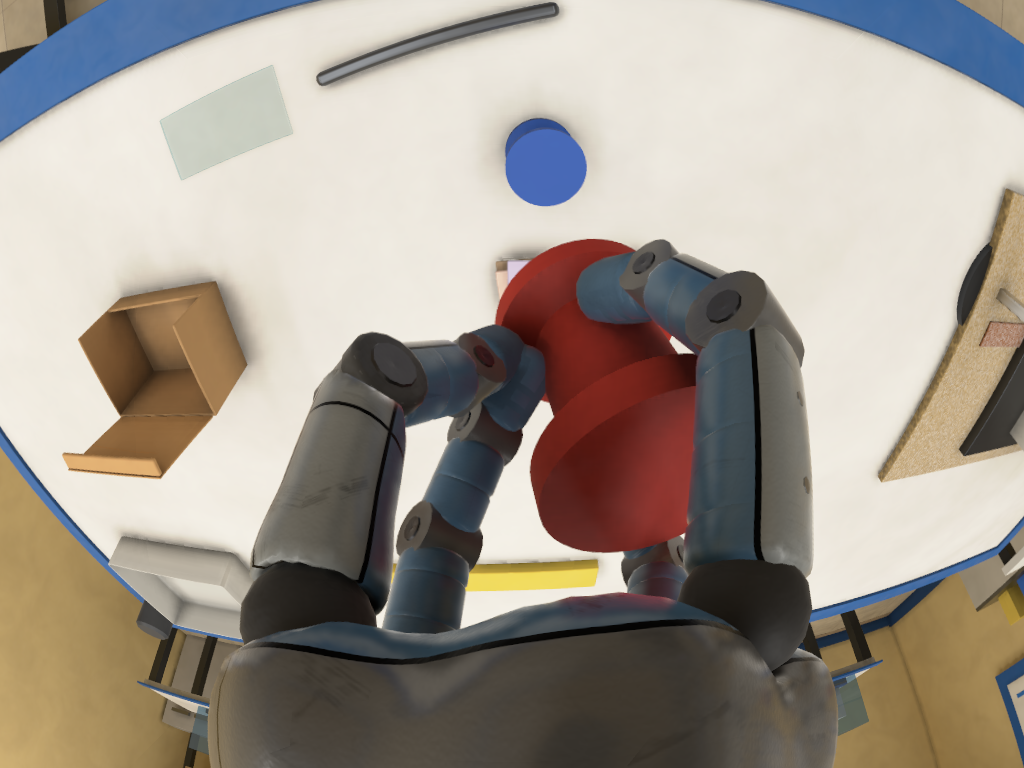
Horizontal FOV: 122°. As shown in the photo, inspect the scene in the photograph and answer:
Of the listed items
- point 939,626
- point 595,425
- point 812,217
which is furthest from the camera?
point 939,626

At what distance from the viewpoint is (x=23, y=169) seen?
280 mm

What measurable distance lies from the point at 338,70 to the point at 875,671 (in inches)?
203.79

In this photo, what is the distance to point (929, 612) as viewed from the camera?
2751 millimetres

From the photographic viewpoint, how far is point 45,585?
1.771 metres

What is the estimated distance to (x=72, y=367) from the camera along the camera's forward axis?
1.454 ft

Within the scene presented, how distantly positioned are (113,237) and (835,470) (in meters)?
0.935

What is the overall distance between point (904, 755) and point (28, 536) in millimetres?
6660

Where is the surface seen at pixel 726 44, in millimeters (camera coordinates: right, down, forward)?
(160, -253, 272)

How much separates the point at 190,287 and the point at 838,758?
4776 millimetres

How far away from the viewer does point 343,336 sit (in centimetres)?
43.2

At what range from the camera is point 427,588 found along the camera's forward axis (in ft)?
0.299

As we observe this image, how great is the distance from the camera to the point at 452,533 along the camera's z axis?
0.334 feet

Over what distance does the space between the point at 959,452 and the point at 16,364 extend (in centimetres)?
149.0

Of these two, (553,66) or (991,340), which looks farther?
(991,340)

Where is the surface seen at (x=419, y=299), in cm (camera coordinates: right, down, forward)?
(-8.1, -7.4, 41.1)

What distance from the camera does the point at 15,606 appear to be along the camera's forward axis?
4.868 ft

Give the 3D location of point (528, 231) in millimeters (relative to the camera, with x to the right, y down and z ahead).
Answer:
(13, -123, 373)

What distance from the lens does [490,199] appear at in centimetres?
35.6

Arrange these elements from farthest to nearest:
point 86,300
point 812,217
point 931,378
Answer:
point 931,378
point 86,300
point 812,217

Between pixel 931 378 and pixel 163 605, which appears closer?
pixel 931 378

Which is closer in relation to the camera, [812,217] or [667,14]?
[667,14]

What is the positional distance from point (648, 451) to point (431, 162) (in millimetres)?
321
